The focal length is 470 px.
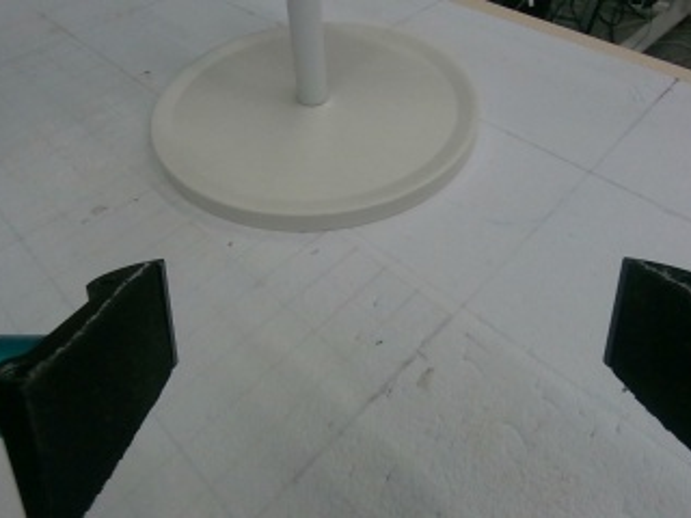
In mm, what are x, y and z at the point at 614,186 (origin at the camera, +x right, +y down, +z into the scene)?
(146, -39, 256)

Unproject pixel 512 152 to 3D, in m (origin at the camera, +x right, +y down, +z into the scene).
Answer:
(0.098, -0.063, 0.276)

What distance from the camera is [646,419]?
178 millimetres

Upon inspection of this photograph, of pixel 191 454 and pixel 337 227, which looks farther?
pixel 337 227

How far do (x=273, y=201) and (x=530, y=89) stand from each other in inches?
7.79

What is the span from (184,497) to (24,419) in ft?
0.44

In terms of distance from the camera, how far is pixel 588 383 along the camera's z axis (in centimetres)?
18.7

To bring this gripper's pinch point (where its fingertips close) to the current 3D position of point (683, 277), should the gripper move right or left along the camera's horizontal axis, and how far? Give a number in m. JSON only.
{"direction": "right", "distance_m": 0.050}

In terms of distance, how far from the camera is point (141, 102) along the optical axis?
12.76 inches

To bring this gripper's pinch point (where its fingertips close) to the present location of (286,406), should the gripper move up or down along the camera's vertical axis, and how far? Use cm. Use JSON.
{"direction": "down", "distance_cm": 5.0}

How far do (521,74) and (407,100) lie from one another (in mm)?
97

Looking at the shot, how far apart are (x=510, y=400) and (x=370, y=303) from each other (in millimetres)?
71

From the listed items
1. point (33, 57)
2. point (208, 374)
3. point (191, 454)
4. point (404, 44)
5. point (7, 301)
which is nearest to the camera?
point (191, 454)

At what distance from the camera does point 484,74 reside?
1.087ft

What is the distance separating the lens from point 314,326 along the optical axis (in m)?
0.21

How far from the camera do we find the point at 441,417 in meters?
0.18

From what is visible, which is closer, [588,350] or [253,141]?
[588,350]

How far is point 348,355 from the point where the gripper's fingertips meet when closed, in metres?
0.09

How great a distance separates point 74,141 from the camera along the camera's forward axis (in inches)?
11.73

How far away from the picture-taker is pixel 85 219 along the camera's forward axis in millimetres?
254

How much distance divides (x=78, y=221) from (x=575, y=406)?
0.844 feet

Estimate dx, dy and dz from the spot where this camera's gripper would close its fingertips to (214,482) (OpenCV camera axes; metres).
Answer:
(-0.054, 0.072, 0.055)

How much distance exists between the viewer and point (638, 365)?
87 millimetres

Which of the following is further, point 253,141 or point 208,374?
point 253,141

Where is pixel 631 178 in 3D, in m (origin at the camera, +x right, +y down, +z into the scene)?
(0.158, -0.045, 0.260)

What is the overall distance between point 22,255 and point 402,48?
27.3cm

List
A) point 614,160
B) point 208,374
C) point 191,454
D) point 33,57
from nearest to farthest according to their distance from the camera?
point 191,454 < point 208,374 < point 614,160 < point 33,57
